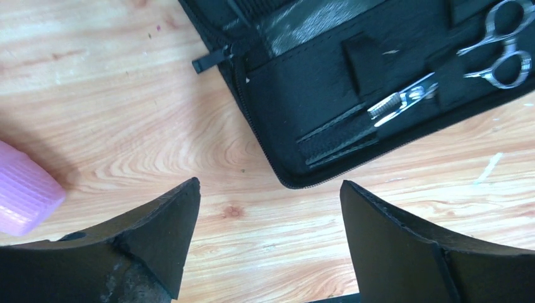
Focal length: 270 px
Query: Tool tip moves 3 centimetres along its heading. Still short of the open case near (303, 76) afterwards?
Result: Yep.
Query: The open case near (303, 76) is on the left or the right of the end effector? Answer in a sentence.
Result: It's right for the open case near (303, 76).
Query: Where does the pink tube near (25, 199) sit laterally compared with the fingertips? Tell me briefly.
Result: Estimate: 15.4 centimetres left.
Query: Find the distance between the pink tube near (25, 199) and the camera. Answer in a sentence.
Result: Its depth is about 17.0 centimetres.
